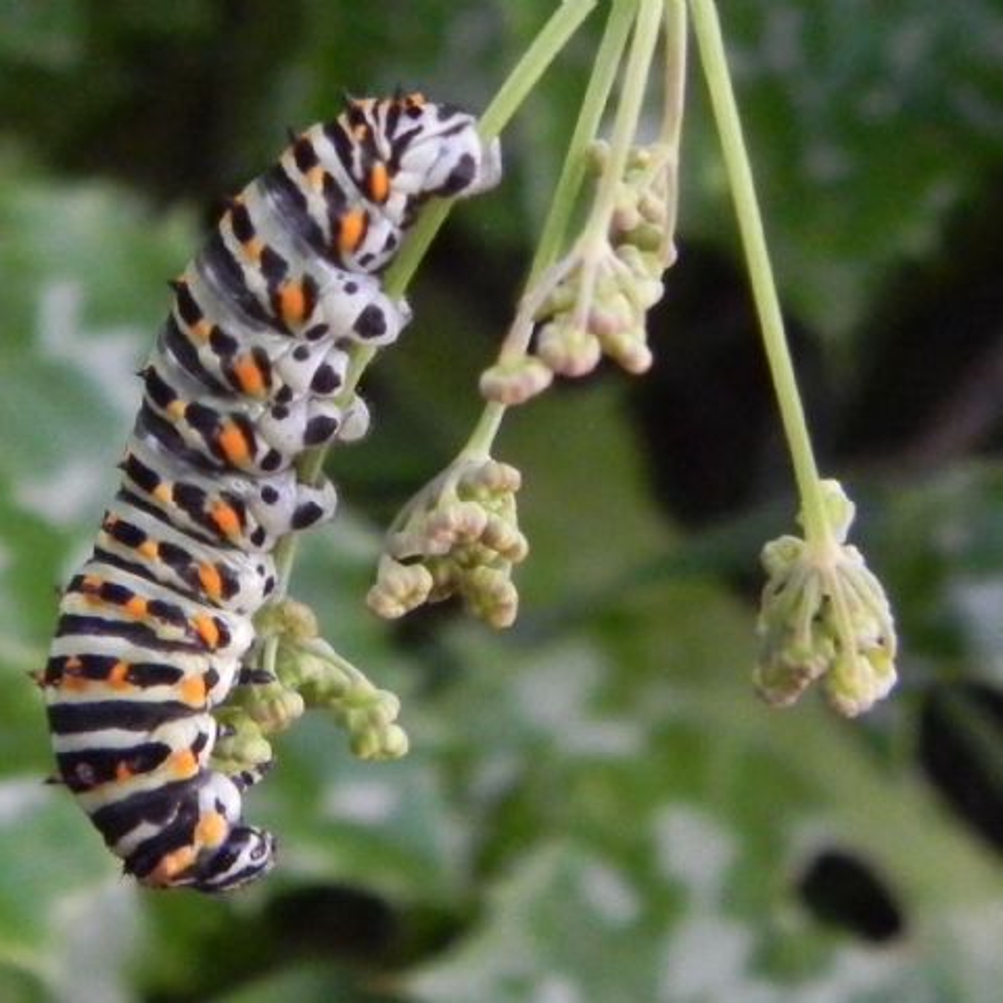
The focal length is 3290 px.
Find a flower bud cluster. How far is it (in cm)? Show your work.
Location: (598, 285)
Endpoints: (512, 404), (675, 149)
Size in pixels = sqrt((675 - 512)^2 + (404 - 149)^2) = 303 px
Actual size ≈ 1.4 cm
Distance = focal length * actual size / size in pixels = 3290 * 1.4 / 303 = 15.2 cm
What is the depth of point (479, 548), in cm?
15.5
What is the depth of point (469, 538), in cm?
15.5
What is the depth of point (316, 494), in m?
0.169
